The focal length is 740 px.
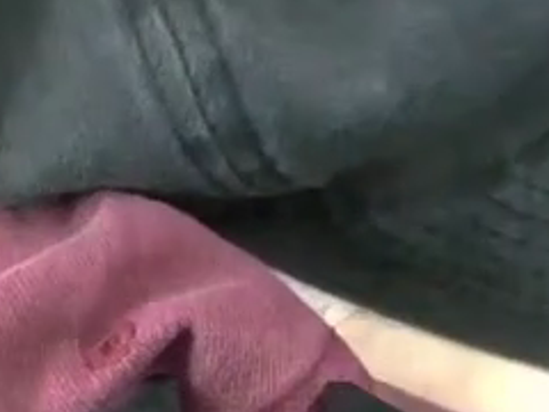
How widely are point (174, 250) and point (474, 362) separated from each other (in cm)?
7.4

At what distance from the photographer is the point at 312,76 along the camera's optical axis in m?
0.123

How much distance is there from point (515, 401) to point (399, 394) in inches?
0.99

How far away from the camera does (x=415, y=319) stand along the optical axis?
155 mm

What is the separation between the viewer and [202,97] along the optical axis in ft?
0.395

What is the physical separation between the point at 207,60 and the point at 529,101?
0.059 meters

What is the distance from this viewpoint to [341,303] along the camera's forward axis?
0.155 m

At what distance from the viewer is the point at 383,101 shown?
0.410 ft

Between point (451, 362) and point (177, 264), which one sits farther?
point (451, 362)

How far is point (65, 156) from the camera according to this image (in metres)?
0.122

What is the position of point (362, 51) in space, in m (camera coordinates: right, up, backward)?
(0.014, 0.025, -0.125)

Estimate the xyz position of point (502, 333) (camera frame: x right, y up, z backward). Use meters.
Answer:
(0.046, -0.026, -0.154)

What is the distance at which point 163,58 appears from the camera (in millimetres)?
121

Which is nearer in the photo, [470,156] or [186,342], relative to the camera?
[186,342]

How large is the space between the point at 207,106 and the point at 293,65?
1.6 centimetres

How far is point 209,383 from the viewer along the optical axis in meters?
0.105

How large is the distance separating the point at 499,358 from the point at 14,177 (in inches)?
4.08

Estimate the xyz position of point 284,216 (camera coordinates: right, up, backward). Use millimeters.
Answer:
(2, -2, -149)

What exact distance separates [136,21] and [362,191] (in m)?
0.053

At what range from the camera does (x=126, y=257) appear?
112 mm
